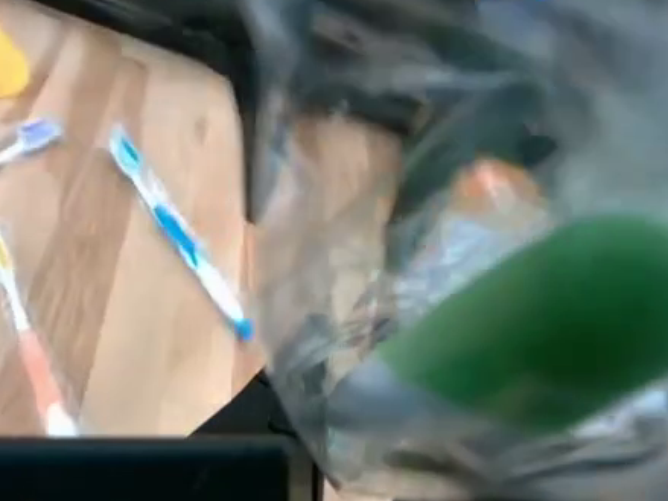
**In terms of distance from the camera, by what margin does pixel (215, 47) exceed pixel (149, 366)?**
~7.3 inches

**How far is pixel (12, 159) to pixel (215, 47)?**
~9.1 inches

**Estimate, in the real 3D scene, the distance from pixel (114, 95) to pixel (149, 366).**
~9.7 inches

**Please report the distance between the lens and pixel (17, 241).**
~12.0 inches

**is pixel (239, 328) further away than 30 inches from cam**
No

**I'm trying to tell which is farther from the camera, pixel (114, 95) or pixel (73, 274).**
Pixel (114, 95)

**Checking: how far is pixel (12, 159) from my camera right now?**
~13.2 inches

